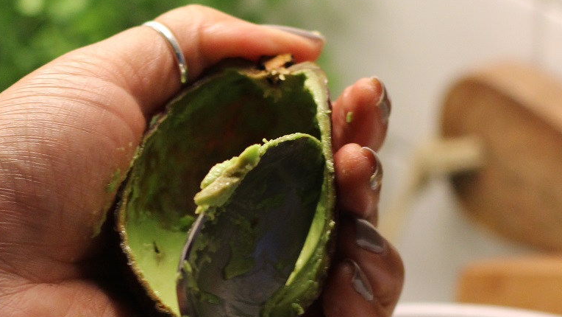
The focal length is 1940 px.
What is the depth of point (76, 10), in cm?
88.7
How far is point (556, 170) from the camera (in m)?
0.827
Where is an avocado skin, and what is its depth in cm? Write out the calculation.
Location: (209, 143)
Edges: (140, 284), (291, 58)
Apparent size = √((291 − 140)² + (284 − 58)²) = 272 px
True size ≈ 8.7 cm
Distance = focal length × true size ÷ apparent size = 1940 × 8.7 ÷ 272 = 62.1 cm
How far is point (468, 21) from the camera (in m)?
0.893
